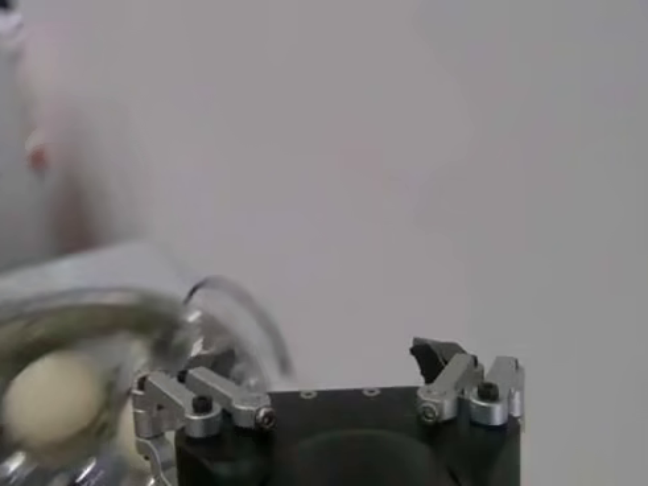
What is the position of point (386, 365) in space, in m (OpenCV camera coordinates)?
(0.066, 0.131, 0.469)

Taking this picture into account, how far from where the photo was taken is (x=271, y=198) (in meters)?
0.542

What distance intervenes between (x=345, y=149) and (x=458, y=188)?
12.7 cm

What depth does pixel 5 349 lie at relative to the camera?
1.265 ft

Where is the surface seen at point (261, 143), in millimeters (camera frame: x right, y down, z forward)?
(-76, -121, 530)

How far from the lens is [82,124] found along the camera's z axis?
894 mm

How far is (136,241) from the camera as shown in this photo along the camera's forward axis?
2.820 ft

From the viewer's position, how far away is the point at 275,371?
0.636 m

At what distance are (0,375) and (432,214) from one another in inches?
16.56

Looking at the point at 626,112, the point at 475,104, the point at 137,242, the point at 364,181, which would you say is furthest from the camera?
the point at 137,242

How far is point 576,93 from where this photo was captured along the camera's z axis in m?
0.279

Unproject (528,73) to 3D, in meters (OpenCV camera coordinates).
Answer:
(0.135, -0.112, 0.296)

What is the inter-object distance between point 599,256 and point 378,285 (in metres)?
0.203

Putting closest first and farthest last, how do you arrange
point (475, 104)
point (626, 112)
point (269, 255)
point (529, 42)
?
point (626, 112) < point (529, 42) < point (475, 104) < point (269, 255)

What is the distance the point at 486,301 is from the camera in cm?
36.2

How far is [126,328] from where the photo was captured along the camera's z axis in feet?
1.421

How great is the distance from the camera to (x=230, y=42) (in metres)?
0.524

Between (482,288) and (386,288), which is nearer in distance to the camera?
(482,288)

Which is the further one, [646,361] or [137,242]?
[137,242]

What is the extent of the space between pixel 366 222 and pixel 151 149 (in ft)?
1.511

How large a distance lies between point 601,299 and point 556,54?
162mm

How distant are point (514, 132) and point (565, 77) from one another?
0.045 metres

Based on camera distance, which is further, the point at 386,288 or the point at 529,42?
the point at 386,288
